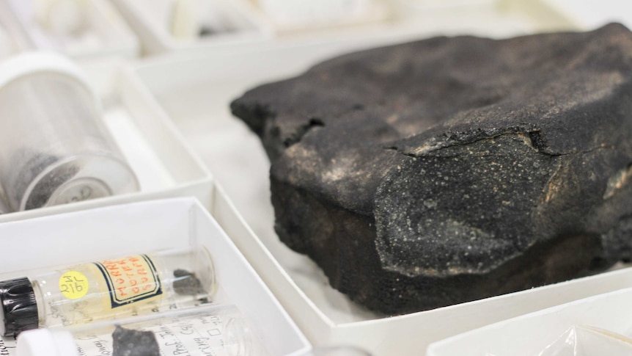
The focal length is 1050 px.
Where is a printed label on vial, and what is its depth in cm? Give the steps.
Position in the image: (130, 279)
Opposite edges: (103, 274), (160, 284)
Apparent size = sqrt((160 - 103)^2 + (284 - 274)^2) = 58 px
Physical size ≈ 2.0 cm
Distance = focal length * physical size / apparent size = 1050 * 2.0 / 58 = 36.2 cm
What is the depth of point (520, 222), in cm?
36.4
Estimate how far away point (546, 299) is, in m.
0.36
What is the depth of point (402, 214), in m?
0.36
